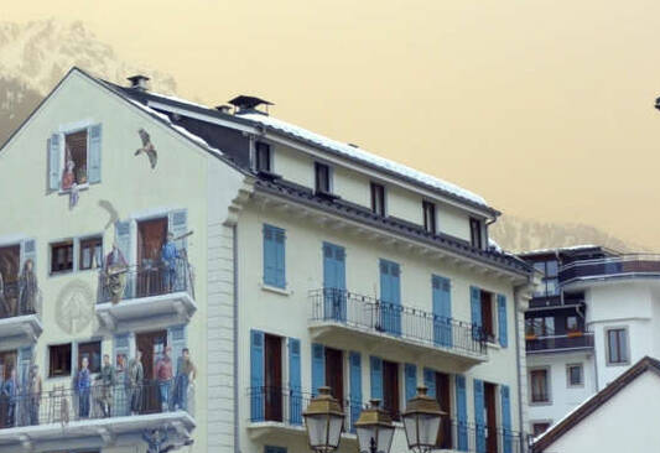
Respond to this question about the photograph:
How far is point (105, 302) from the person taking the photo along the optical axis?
40339 mm

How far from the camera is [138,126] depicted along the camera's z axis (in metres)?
41.3

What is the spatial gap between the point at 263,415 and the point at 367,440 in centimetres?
2074

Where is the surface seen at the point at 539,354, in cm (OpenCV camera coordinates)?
(1079, 663, 7966)

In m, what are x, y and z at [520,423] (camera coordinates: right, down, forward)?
(6.17, 6.40, 49.86)

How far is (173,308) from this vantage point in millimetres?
39113

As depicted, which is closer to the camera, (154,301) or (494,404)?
(154,301)

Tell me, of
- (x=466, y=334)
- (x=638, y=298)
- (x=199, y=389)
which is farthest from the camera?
(x=638, y=298)

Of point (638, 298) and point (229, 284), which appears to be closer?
point (229, 284)

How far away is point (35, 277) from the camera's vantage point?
42103 mm

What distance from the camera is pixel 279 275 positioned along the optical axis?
4074 centimetres

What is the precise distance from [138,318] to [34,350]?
3673 mm

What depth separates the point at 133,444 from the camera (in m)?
39.3

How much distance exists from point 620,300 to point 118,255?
145ft

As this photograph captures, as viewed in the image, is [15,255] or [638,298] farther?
[638,298]

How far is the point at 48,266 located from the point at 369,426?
2509cm

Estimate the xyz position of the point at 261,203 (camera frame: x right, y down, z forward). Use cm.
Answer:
(-179, -60, 4027)

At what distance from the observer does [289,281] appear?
41.1 metres

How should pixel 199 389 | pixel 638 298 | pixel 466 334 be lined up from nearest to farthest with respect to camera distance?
pixel 199 389, pixel 466 334, pixel 638 298

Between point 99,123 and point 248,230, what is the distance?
5.60m

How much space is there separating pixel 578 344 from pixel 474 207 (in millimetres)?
31023

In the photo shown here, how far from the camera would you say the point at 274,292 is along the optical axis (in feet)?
133

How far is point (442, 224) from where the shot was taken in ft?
158
